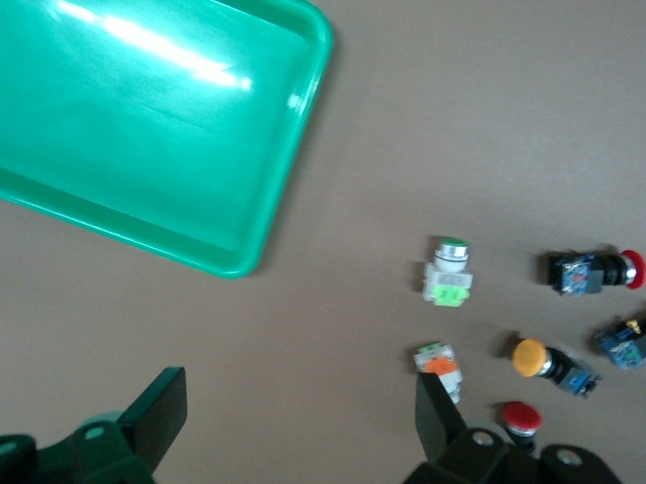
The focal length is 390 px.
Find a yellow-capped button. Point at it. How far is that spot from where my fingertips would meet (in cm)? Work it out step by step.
Where the fingertips would meet: at (301, 394), depth ≈ 16.4 cm
Yellow-capped button: at (530, 353), depth ≈ 39.9 cm
Forward = object depth − fingertip depth = 39.9 − 16.4 = 23.5 cm
Right of the fingertips ≈ 22.0 cm
Down from the fingertips ≈ 4.8 cm
Total distance = √(forward² + right² + down²) = √(23.5² + 22.0² + 4.8²) = 32.5 cm
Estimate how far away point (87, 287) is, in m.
0.413
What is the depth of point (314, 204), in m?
0.383
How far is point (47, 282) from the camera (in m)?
0.412
